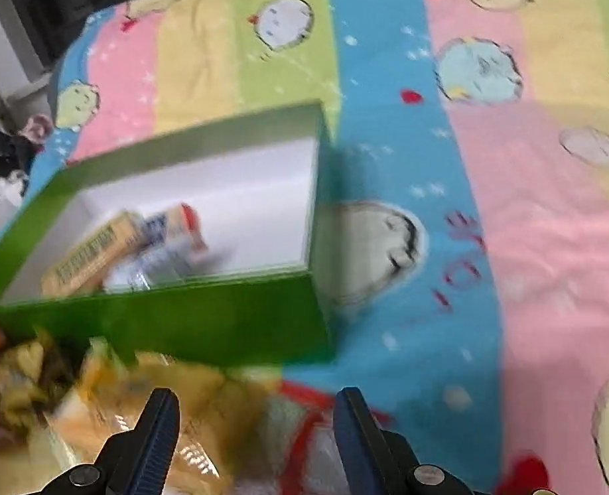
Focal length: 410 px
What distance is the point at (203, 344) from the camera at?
In camera coordinates, the point at (203, 344) has a depth of 0.202 meters.

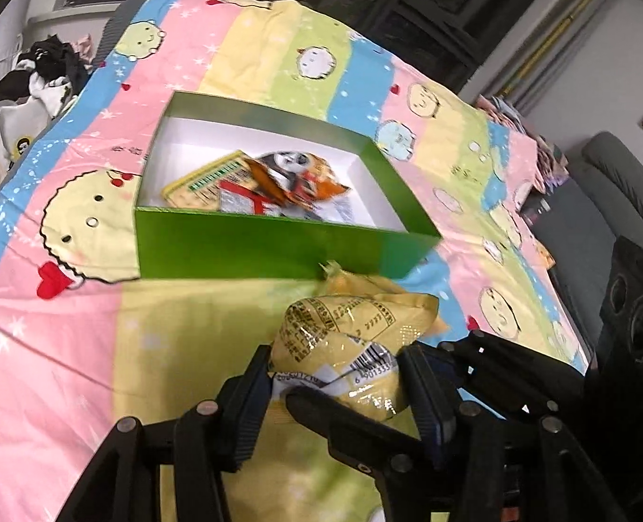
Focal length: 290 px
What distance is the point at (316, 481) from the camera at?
In camera coordinates, the point at (316, 481) has a depth of 0.145 meters.

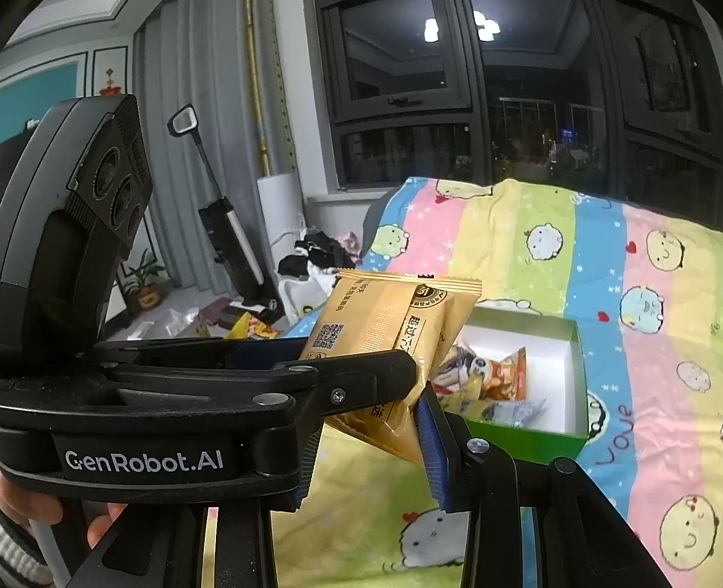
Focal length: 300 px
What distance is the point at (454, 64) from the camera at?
In camera coordinates, the point at (454, 64) has a depth of 0.893 meters.

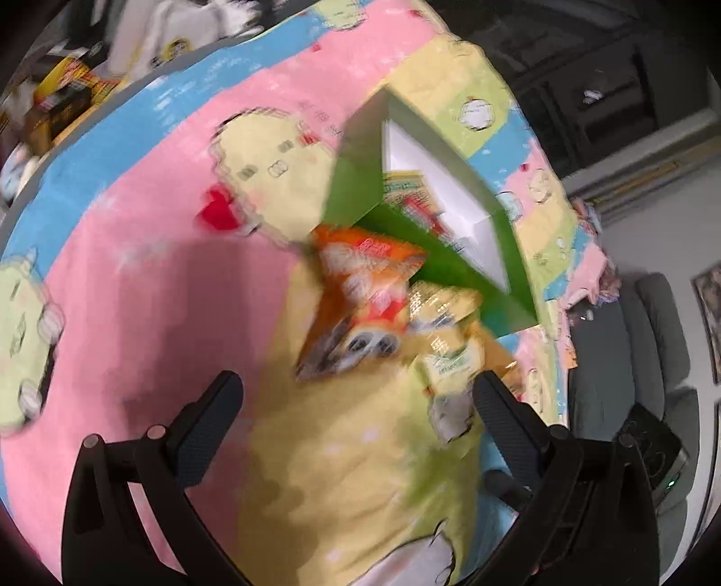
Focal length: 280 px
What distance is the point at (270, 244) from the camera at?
In camera coordinates, the point at (270, 244) has a depth of 0.165 meters.

